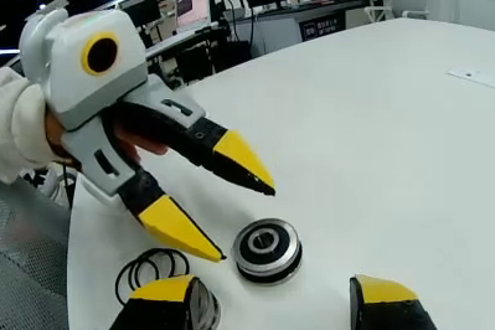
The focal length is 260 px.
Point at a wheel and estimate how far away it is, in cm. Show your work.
Pixel: (268, 249)
Edge pixels: (233, 251), (302, 251)
Apparent size = 302 − 233 = 69 px
Actual size ≈ 4.1 cm
Distance from the camera = focal length × actual size ÷ apparent size = 260 × 4.1 ÷ 69 = 15.4 cm
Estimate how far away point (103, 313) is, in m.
0.143
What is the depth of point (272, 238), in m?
0.155
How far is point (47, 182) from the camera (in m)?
0.617
